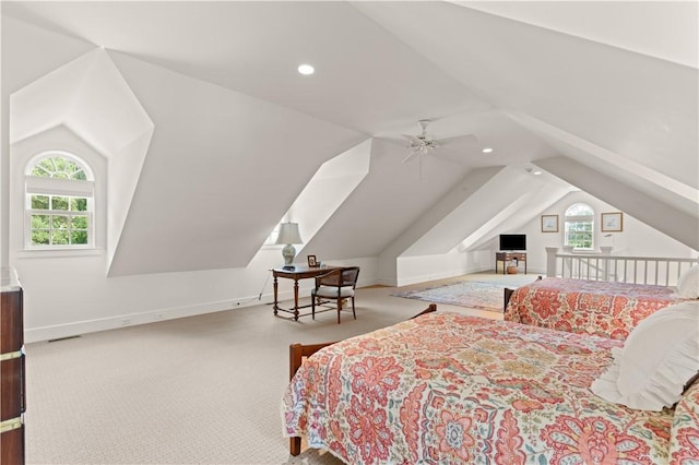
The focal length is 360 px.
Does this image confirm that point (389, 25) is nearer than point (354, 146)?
Yes

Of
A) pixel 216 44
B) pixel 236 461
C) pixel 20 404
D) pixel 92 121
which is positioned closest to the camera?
pixel 20 404

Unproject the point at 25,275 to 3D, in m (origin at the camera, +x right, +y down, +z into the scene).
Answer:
(-3.50, 0.47, 3.84)

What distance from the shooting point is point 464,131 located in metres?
4.47

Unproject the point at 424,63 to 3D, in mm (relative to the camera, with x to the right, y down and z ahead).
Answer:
(566, -1277, 2689)

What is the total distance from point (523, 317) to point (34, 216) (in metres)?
5.45

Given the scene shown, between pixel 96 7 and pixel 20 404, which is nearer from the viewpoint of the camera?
pixel 20 404

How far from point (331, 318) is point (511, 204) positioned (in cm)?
570

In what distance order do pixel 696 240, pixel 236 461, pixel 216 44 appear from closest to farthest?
pixel 236 461 < pixel 216 44 < pixel 696 240

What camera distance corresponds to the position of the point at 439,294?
6.91 meters

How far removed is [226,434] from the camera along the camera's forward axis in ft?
7.04

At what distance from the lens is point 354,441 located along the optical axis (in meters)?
1.61

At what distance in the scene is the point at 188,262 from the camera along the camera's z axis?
198 inches

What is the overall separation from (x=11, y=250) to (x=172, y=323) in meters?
1.85

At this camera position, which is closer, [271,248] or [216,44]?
[216,44]

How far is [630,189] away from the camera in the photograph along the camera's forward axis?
4.74 meters

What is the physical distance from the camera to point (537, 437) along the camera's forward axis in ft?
3.87

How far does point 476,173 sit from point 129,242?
5.63 metres

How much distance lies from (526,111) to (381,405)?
2.29m

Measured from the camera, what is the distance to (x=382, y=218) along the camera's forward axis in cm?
677

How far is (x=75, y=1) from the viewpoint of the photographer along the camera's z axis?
2004 millimetres

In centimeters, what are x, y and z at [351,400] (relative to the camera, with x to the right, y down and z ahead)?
(1, 77, 162)

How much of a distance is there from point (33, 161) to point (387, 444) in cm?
463
